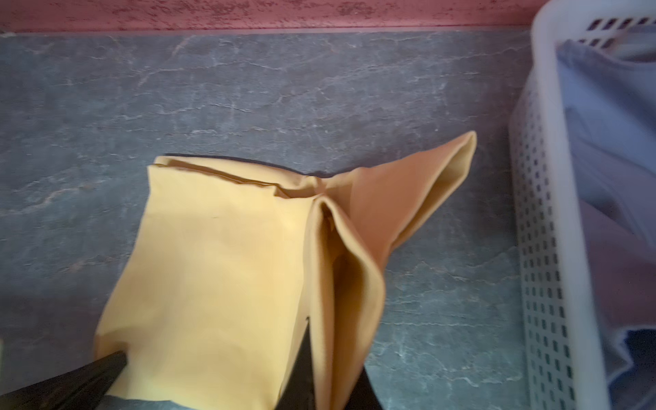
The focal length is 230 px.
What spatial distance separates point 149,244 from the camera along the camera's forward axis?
0.875ft

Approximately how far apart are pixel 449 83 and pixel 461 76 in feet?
0.058

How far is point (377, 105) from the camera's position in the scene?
293 millimetres

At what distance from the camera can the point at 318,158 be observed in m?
0.284

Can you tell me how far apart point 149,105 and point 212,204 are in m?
0.205

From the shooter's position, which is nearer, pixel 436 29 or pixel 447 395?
pixel 447 395

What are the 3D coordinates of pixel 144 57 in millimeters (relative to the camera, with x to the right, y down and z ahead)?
(-291, -214, 373)

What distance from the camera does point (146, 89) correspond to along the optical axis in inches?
13.89

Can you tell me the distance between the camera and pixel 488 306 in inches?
8.63

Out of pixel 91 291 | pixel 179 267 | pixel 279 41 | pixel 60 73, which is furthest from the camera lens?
pixel 60 73

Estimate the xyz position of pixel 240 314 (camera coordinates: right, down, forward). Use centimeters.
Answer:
(-8.4, 10.8, 23.0)

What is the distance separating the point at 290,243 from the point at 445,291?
0.530 feet

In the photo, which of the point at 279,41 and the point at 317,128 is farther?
the point at 279,41

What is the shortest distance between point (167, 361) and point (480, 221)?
0.341 metres

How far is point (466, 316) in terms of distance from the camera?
0.219 m

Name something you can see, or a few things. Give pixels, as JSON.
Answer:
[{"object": "white perforated basket", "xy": [543, 213]}]

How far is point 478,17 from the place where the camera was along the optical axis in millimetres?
316

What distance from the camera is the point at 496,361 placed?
20.7 cm
